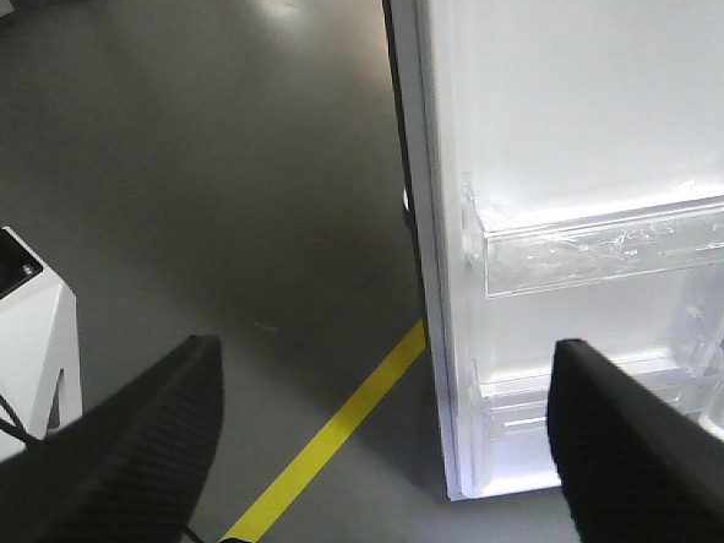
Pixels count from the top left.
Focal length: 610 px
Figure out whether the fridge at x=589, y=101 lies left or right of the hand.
Hmm, right.
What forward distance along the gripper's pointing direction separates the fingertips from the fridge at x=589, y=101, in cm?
39.6 centimetres in the pointing direction.
